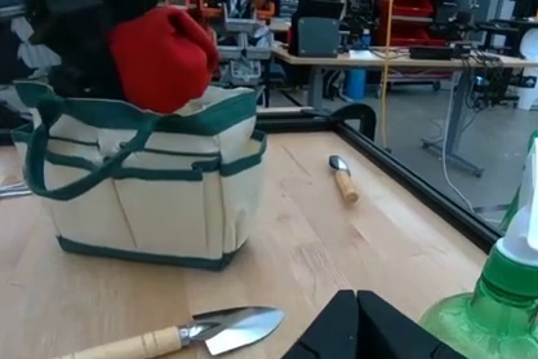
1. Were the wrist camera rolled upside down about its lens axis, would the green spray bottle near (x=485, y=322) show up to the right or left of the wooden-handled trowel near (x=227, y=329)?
Left.
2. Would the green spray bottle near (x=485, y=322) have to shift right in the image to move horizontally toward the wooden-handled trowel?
No.
